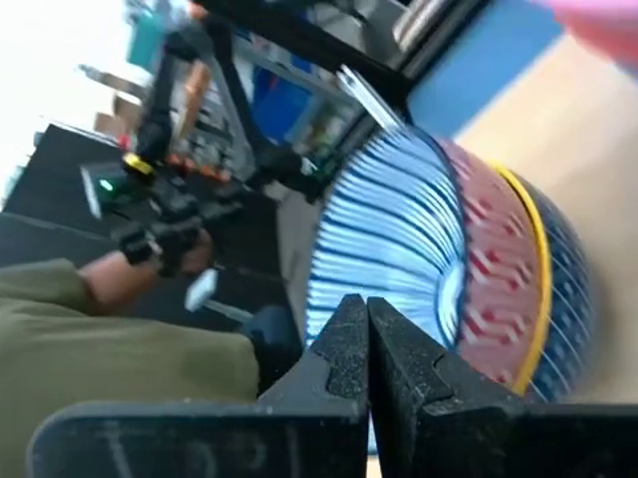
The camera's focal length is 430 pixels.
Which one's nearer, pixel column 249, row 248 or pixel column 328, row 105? pixel column 328, row 105
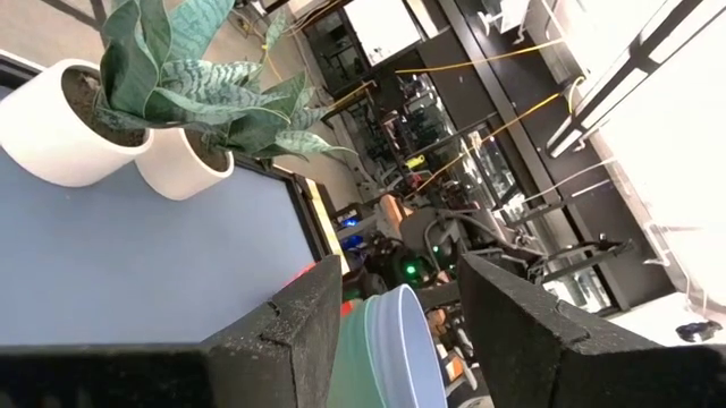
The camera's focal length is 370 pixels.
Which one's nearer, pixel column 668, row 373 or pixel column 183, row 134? pixel column 668, row 373
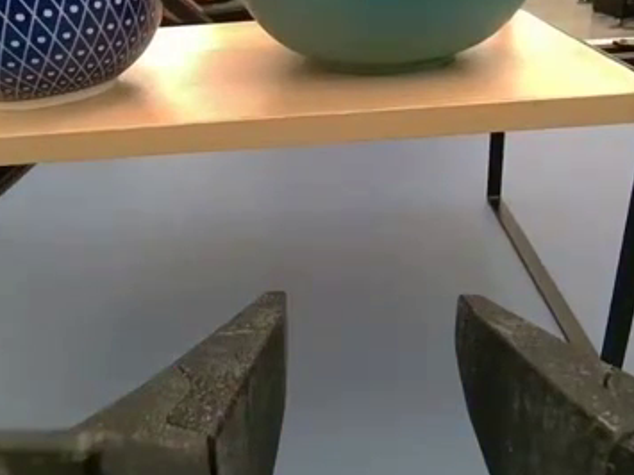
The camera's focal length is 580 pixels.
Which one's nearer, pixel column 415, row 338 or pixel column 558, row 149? pixel column 415, row 338
